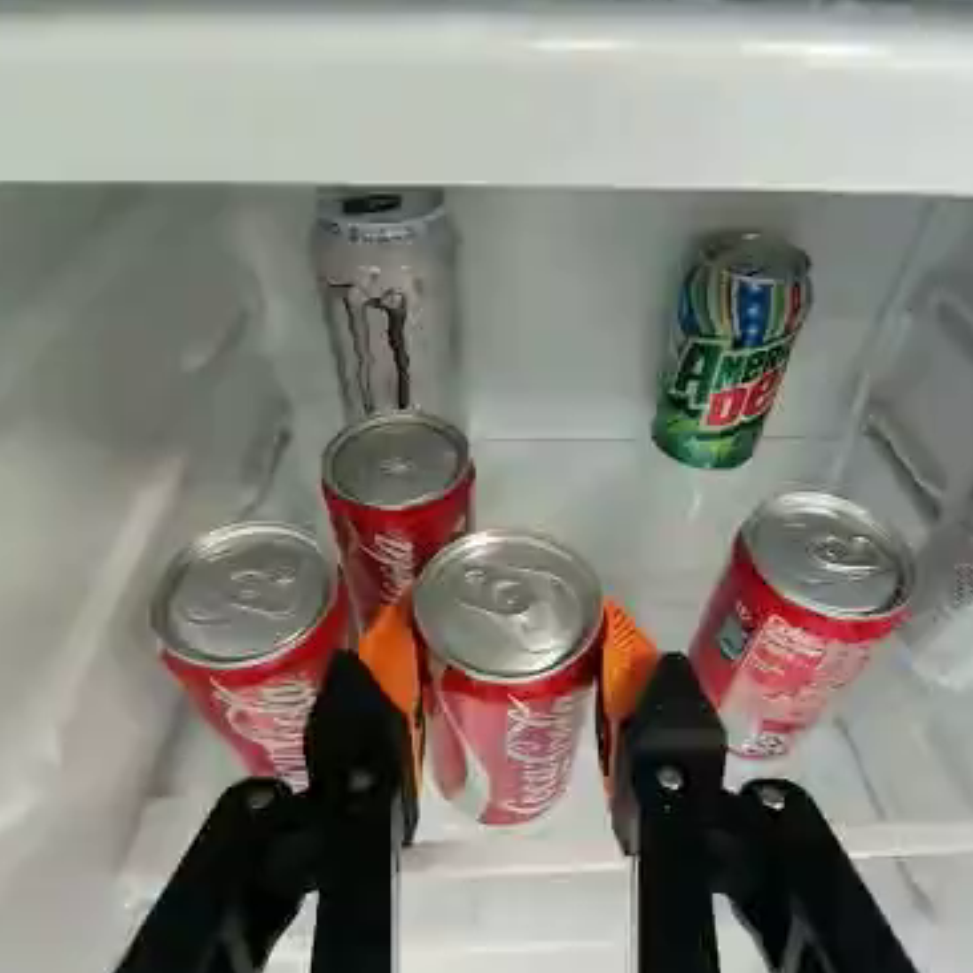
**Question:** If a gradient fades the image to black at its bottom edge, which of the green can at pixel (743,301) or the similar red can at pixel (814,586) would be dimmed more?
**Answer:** the similar red can

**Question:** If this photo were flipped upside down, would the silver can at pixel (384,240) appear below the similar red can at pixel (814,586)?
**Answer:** yes

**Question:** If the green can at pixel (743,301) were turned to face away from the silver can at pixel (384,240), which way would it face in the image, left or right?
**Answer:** right

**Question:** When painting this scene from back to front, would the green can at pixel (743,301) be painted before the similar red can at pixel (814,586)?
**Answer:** yes

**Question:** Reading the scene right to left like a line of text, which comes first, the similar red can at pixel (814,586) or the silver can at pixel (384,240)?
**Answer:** the similar red can

